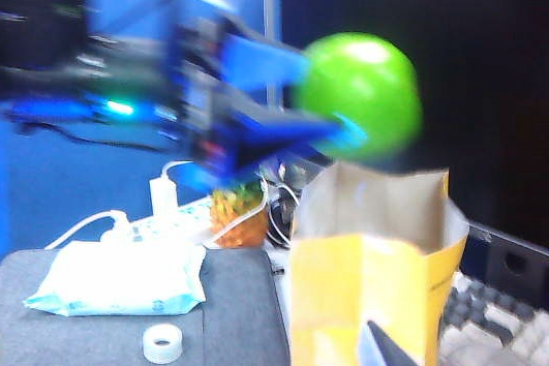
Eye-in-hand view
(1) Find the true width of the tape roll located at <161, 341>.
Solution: ~0.048 meters
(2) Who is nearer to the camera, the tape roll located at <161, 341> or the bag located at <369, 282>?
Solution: the bag
